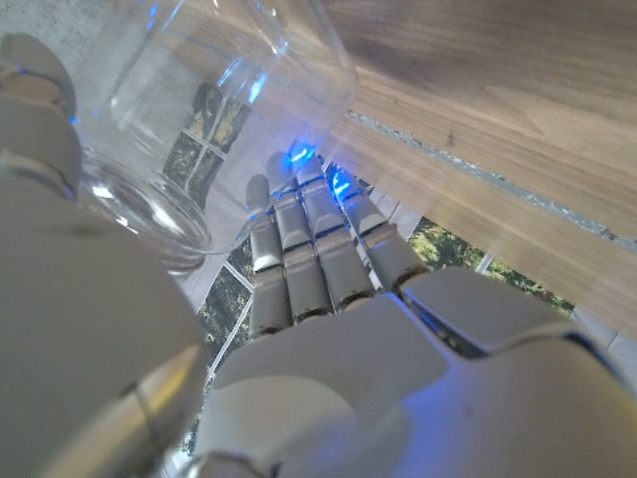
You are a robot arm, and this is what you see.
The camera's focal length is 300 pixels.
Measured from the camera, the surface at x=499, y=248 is 39.9 cm away.
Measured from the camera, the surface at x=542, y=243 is 29.2 cm away.
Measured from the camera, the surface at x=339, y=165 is 58.4 cm away.
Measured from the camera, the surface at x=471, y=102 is 17.4 cm away.
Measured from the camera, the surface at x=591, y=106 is 13.0 cm away.
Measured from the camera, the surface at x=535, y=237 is 28.6 cm away.
